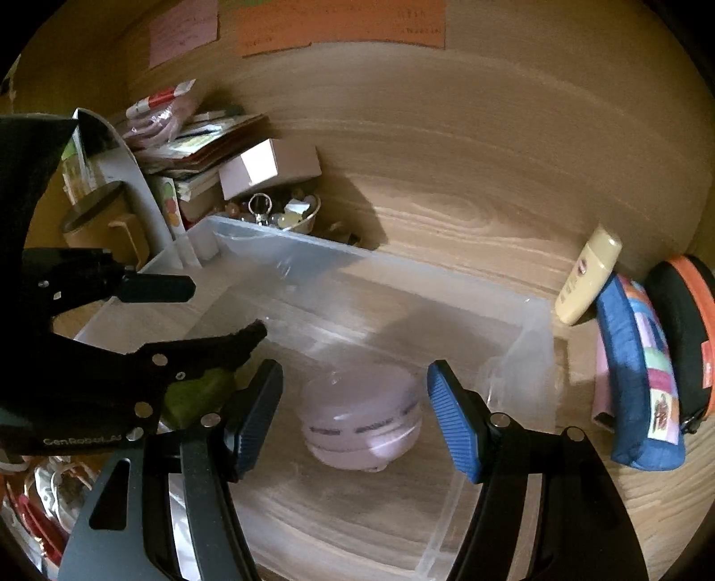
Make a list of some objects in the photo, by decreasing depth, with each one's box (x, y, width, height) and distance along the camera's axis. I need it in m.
small white basket: [282, 193, 39, 42], 0.239 m
green object: [277, 211, 26, 18], 0.230 m
clear plastic bin: [77, 217, 478, 364], 0.220 m
white small box: [219, 139, 102, 61], 0.197 m
green object: [161, 368, 75, 61], 0.128 m
pink round container: [299, 364, 123, 108], 0.102 m

